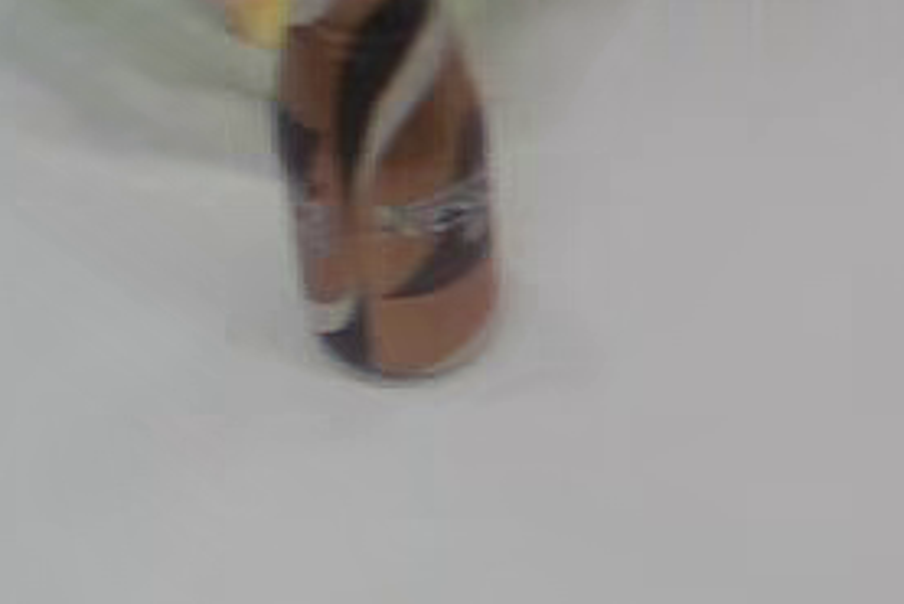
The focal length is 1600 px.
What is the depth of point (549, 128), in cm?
55.0
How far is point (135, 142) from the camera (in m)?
0.533
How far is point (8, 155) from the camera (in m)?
0.526
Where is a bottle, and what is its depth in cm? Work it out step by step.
Pixel: (376, 112)
Edge pixels: (280, 87), (468, 74)
Size in the image = √((468 - 280)² + (87 - 74)²) = 188 px
True size ≈ 4.8 cm
Distance from the camera = focal length × true size / size in the image = 1600 × 4.8 / 188 = 40.9 cm
